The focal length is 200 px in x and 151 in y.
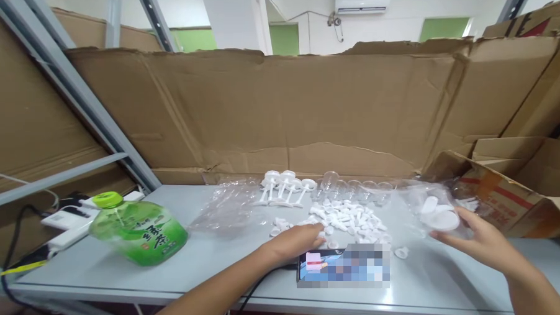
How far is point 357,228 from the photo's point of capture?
15.95 inches

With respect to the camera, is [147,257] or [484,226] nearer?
[484,226]

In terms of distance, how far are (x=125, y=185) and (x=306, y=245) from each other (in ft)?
2.294

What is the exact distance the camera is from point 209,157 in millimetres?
674

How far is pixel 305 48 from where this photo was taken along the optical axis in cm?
312.1

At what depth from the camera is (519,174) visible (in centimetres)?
41.0

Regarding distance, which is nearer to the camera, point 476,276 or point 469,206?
point 476,276

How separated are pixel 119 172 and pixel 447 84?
0.968 meters

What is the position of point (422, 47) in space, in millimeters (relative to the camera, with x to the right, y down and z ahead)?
(285, -288, 382)

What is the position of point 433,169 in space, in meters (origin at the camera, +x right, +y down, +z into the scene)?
(0.444, 0.043, 0.496)

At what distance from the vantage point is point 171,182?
0.758 metres

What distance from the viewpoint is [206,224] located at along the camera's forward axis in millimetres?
484

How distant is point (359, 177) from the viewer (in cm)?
56.8

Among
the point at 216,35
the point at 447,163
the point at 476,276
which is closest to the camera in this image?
the point at 476,276

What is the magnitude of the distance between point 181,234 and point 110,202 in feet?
0.513

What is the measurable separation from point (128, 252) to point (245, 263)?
0.214 meters

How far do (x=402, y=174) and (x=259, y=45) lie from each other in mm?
2010

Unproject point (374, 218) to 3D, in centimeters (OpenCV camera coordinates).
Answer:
(22.8, 19.5, 42.4)

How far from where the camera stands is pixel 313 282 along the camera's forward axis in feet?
0.993

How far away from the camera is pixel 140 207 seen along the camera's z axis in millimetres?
437

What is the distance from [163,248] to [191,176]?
355mm

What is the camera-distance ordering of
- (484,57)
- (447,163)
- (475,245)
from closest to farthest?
(475,245), (484,57), (447,163)

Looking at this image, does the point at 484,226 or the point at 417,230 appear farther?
the point at 417,230
